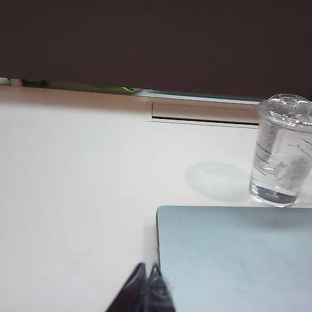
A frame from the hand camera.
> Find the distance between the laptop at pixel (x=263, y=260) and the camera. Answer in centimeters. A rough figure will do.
27 centimeters from the camera.
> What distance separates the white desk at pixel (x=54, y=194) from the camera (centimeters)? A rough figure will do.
Roughly 37 centimeters.
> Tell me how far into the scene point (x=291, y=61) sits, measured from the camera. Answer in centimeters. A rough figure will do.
The camera is 67 centimeters from point (x=291, y=61).
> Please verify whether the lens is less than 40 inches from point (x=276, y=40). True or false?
True.
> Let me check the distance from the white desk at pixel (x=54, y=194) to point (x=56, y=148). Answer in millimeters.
Approximately 120 millimeters.
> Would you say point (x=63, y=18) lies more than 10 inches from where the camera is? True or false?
True.
